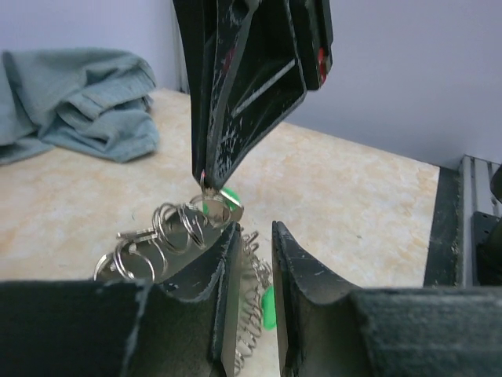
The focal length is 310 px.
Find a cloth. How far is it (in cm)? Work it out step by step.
Pixel: (81, 100)
Opposite edges: (78, 49), (79, 152)
Size in pixels = √((79 - 78)² + (152 - 49)²) = 103 px
True size ≈ 18.5 cm
Distance from the camera = focal length · true size / size in pixels = 310 · 18.5 / 103 = 55.7 cm
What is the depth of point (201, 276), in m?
0.081
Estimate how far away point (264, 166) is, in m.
0.541
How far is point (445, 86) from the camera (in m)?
0.582
